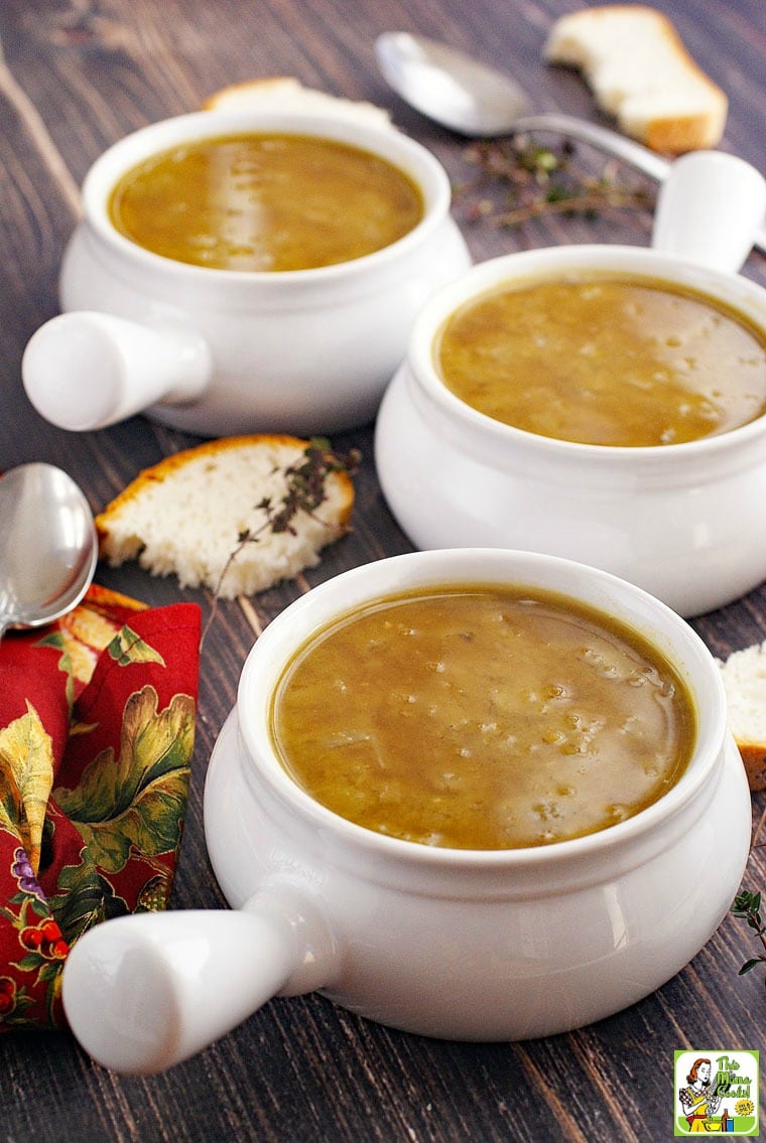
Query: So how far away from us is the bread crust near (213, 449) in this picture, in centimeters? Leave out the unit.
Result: 65.4
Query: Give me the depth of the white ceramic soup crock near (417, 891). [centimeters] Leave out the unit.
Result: 45.3
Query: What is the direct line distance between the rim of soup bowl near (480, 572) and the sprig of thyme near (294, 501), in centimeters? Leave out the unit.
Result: 10.9
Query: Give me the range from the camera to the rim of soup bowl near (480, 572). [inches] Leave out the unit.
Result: 20.8
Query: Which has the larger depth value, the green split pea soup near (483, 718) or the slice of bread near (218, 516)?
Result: slice of bread
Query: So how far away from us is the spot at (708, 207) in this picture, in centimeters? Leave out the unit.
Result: 67.2
